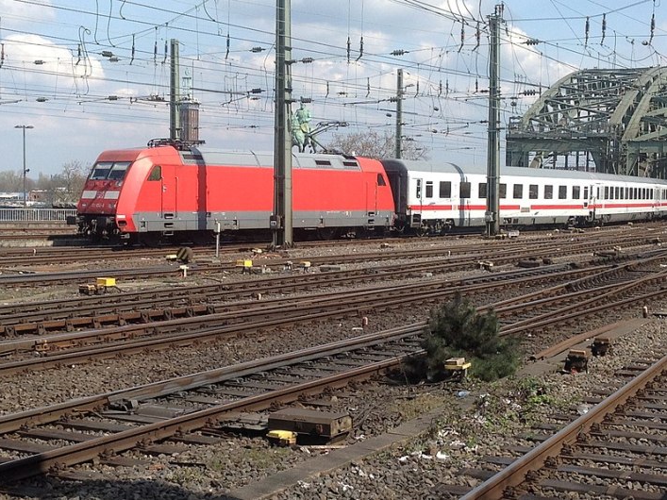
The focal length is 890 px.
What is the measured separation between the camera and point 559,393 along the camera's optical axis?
396 inches

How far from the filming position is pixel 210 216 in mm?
30076

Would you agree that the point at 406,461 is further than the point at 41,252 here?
No

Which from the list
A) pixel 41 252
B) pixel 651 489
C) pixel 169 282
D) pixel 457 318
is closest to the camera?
pixel 651 489

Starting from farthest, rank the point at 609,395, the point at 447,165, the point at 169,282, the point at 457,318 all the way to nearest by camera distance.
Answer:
the point at 447,165 > the point at 169,282 > the point at 457,318 > the point at 609,395

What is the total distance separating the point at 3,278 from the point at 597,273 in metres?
15.5

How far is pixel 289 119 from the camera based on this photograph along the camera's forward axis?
3042 centimetres

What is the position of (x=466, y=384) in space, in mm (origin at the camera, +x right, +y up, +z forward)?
(1603, -1620, 10696)

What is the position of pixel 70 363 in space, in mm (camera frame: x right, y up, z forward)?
(-3319, -1433, 11186)

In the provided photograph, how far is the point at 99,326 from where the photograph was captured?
1404 cm

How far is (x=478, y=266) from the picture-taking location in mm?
26299

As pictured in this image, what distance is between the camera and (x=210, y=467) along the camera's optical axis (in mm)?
7230

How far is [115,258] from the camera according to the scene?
25.7 m

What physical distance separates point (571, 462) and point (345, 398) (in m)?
3.14

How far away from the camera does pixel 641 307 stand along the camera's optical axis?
1860 cm

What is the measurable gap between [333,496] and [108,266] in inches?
721

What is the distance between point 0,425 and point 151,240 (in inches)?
883

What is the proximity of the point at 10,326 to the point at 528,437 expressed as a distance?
26.7 ft

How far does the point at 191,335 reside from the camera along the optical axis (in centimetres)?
1298

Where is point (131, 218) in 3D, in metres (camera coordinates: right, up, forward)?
(-6.27, 0.98, 27.57)

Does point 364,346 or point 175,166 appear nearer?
point 364,346

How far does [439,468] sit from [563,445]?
1239 mm

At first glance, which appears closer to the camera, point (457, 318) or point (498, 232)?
point (457, 318)
